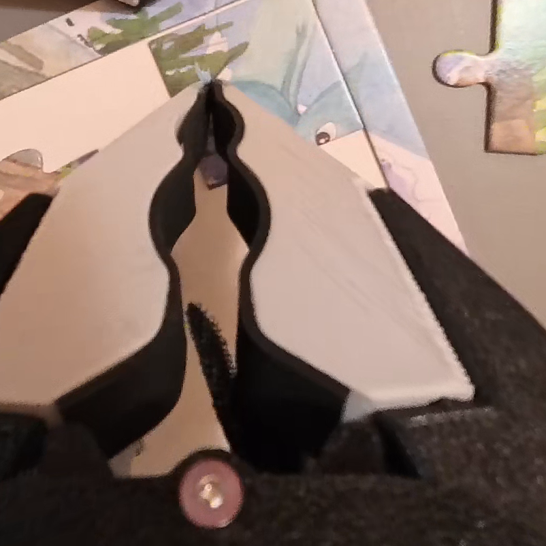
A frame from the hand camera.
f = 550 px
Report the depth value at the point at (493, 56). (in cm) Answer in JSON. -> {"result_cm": 14.7}
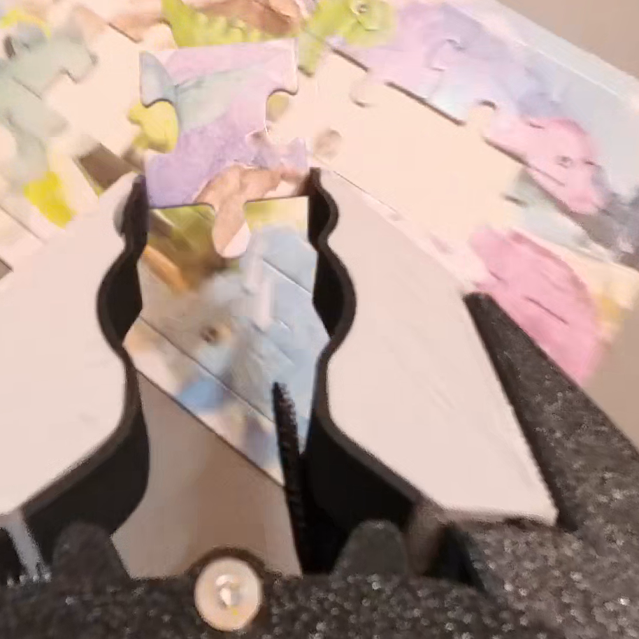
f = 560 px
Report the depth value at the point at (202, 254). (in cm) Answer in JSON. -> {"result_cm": 21.8}
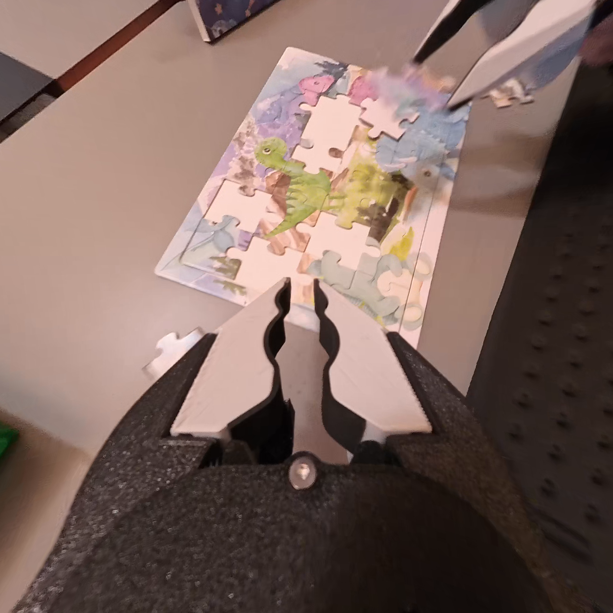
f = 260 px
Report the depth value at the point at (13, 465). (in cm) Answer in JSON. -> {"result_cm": 16.3}
